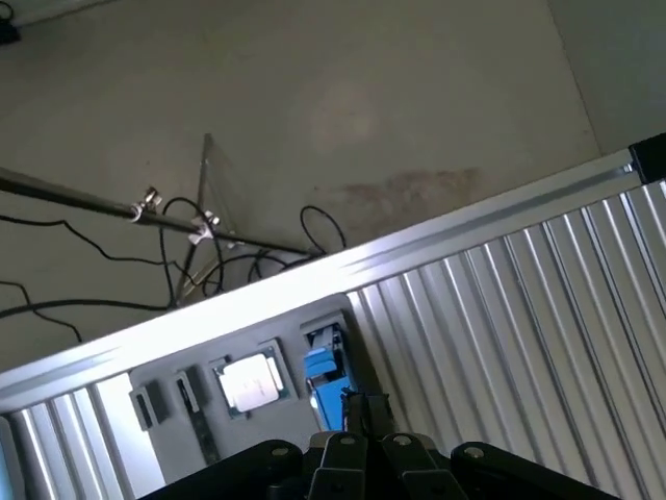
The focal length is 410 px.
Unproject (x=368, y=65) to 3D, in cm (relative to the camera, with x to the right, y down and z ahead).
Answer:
(11.2, -58.1, 124.8)

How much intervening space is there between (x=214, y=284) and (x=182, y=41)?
2.521ft

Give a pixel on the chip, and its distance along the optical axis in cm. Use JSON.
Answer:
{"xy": [251, 383], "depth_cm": 34.7}

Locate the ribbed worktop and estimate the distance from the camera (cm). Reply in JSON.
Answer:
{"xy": [519, 313], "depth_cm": 37.2}

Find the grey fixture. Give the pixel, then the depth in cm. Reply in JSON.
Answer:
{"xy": [239, 436], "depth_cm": 35.8}

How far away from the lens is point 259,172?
48.09 inches

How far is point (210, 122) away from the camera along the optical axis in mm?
1231

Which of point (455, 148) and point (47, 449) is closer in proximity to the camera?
point (47, 449)

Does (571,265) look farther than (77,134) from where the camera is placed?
No

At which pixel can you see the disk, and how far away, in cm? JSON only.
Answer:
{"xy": [325, 364], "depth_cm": 20.5}

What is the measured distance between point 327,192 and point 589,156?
80.4 centimetres

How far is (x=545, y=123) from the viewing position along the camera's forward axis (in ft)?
4.051

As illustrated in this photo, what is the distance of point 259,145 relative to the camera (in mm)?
1227

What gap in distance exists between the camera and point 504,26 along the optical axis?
1256 mm

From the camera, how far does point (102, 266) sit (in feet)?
3.967

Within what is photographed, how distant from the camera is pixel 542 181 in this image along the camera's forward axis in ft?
1.236

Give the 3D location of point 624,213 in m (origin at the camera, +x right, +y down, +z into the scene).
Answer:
(0.273, -0.039, 0.378)

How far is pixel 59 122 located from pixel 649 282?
1.482m

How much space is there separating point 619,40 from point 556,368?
1.101m

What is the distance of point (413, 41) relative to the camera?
4.115ft
